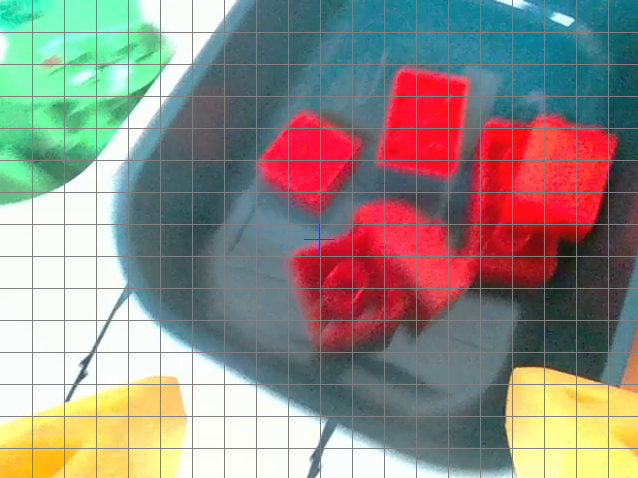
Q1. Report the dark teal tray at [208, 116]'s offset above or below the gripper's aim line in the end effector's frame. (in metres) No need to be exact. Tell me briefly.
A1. About 0.01 metres up.

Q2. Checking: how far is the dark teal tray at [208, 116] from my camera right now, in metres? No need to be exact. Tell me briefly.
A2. Approximately 0.21 metres.

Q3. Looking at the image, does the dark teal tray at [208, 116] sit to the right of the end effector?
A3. No.

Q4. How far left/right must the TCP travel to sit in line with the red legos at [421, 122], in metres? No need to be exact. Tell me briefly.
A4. Looks like 0.04 metres right.

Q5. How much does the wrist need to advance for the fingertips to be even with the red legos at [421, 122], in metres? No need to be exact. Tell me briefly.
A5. 0.15 metres ahead.

